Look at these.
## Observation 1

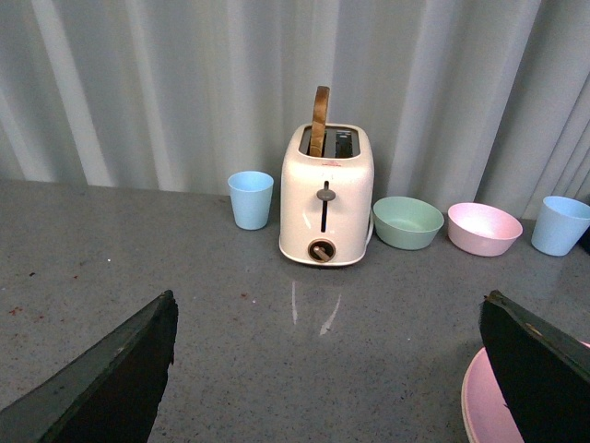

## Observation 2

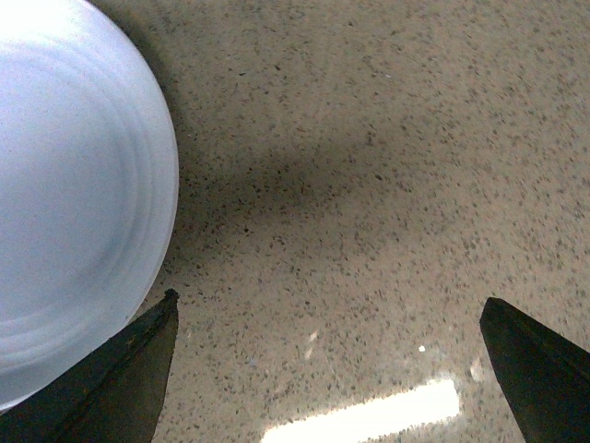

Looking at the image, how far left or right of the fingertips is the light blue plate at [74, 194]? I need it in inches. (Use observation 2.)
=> Close to 5.0 inches left.
